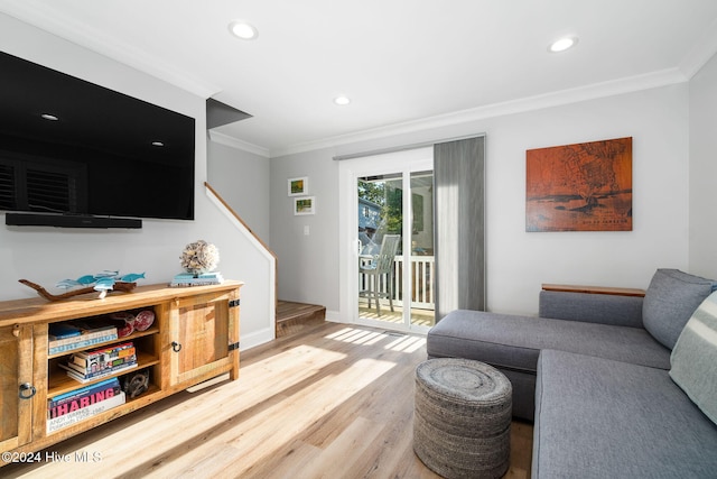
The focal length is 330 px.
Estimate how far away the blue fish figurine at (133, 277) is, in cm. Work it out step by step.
Endpoints: (119, 278), (145, 276)
True span: about 15.8 cm
Span in the image = sqrt((145 - 119)^2 + (278 - 276)^2) = 26 px
Depth = focal length * true span / span in the image = 330 * 15.8 / 26 = 200.5 cm
